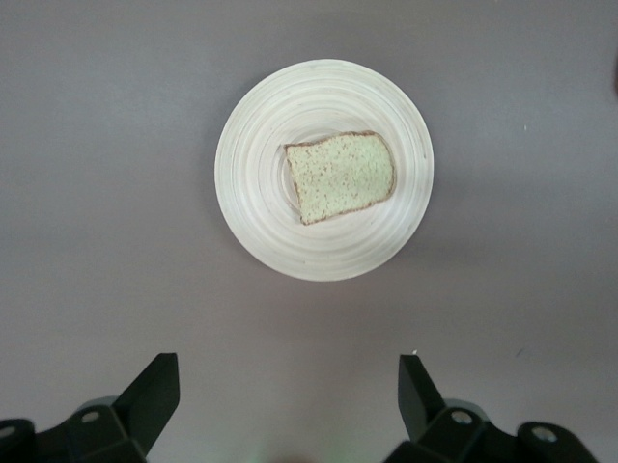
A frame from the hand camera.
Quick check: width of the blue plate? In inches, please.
No blue plate in view, so I can't say.
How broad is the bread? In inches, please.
5.6 in
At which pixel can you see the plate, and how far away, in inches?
(261,193), 21.2 in
